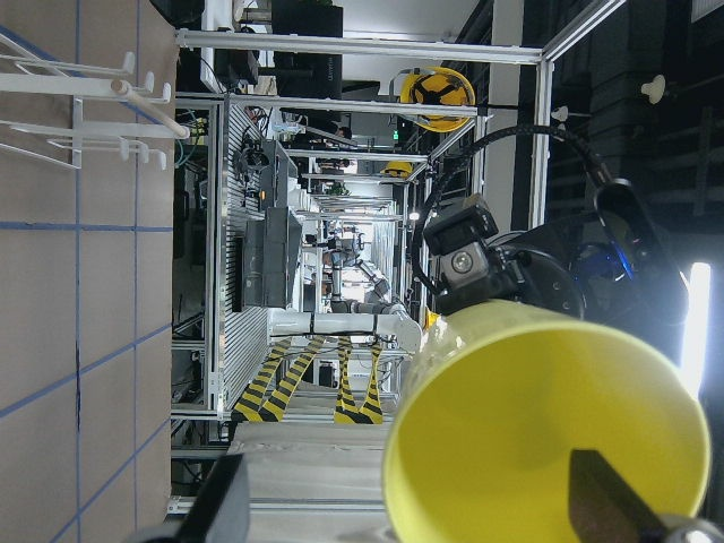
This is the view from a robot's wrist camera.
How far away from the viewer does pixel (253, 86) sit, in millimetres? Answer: 2201 millimetres, roughly.
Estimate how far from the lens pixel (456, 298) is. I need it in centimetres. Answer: Estimated at 22.1 centimetres.
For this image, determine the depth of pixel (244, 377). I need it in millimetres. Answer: I'd say 2312 millimetres.
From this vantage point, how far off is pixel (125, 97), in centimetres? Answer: I'd say 61.6 centimetres.
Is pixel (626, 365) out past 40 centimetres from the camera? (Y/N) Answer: N
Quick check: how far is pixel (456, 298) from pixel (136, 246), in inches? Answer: Approximately 39.7 inches.
